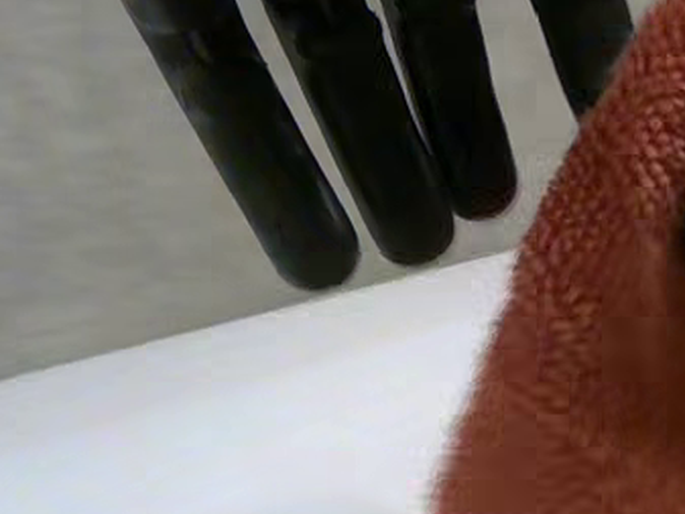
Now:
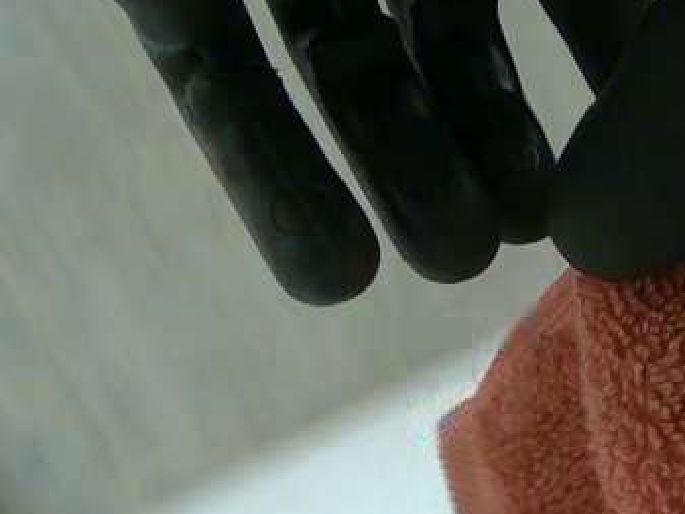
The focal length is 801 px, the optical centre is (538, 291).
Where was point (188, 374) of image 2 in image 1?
out of view
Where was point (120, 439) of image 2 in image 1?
out of view
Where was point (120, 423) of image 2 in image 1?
out of view
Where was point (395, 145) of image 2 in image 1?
moved
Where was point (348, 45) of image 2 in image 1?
moved
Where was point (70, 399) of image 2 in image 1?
out of view
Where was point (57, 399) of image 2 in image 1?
out of view
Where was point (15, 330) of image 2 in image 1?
out of view
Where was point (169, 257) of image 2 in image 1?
out of view
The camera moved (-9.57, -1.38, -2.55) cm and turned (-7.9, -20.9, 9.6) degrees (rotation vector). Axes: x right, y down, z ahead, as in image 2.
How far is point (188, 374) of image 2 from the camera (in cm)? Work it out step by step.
Match in image 1: out of view, so can't triangulate
Depth by eye ≈ 59.2 cm
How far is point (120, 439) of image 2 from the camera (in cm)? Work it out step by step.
Match in image 1: out of view, so can't triangulate
Depth by eye ≈ 59.1 cm
